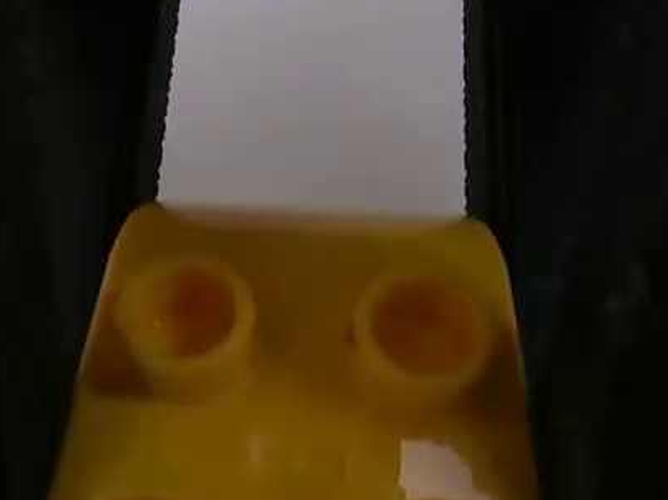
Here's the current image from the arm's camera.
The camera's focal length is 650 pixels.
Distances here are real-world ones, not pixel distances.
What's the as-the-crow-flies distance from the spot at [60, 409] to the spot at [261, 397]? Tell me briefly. Around 0.021 meters, point to point.
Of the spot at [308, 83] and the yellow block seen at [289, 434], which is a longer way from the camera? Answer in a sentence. The spot at [308, 83] is more distant.
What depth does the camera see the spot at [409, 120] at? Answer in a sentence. The camera is 0.170 meters from the spot at [409, 120].
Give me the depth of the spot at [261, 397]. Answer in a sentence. I'd say 0.059 meters.
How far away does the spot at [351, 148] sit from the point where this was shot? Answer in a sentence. I'd estimate 0.161 meters.
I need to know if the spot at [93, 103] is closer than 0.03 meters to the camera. no
